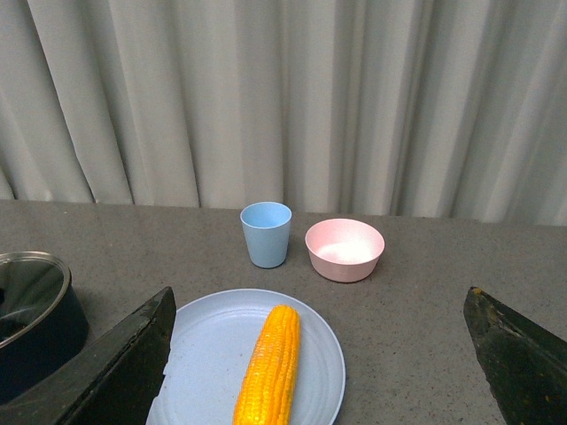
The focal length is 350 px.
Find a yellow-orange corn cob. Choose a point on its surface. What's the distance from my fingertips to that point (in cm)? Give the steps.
Where the fingertips would meet: at (311, 296), depth ≈ 10.0 cm
Yellow-orange corn cob: at (270, 363), depth ≈ 34.6 cm
Ahead = object depth - fingertip depth = 34.6 - 10.0 = 24.6 cm
Right of the fingertips ≈ -2.1 cm
Down from the fingertips ≈ 12.2 cm
Straight-line distance = √(ahead² + right² + down²) = √(24.6² + (-2.1)² + 12.2²) = 27.5 cm
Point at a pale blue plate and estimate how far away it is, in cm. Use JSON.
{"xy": [199, 354], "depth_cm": 40.9}
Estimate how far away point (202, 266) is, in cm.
56.0
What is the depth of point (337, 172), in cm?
67.7
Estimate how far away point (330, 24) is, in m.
0.535
